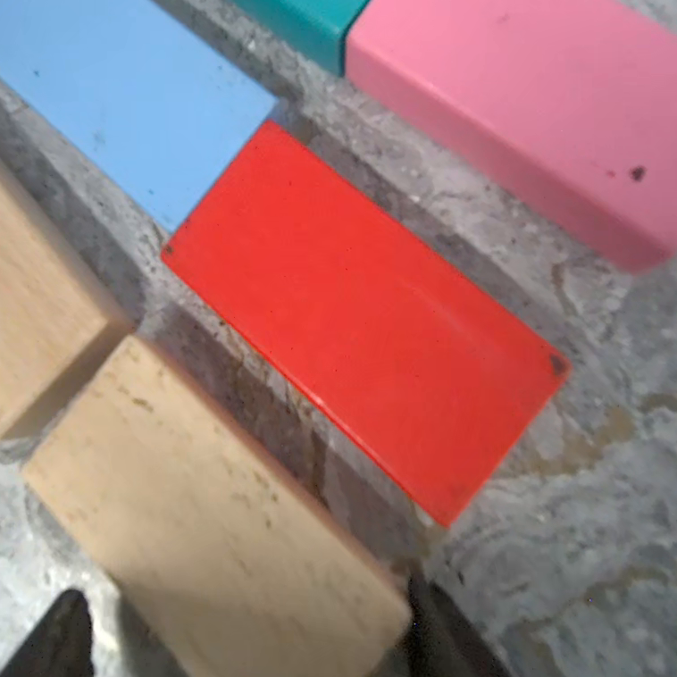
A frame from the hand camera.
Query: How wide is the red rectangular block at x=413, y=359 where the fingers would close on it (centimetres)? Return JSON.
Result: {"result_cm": 2.8}
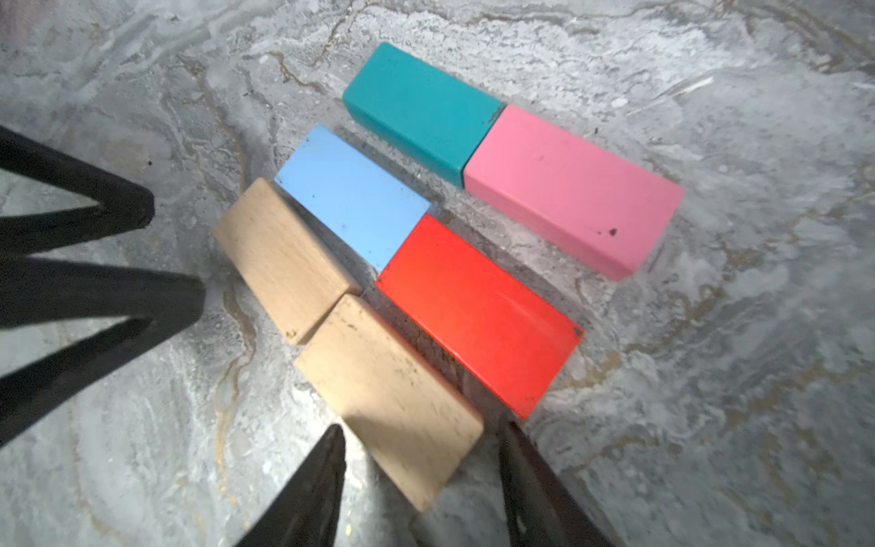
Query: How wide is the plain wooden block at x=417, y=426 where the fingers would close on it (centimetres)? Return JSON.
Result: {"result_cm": 2.9}
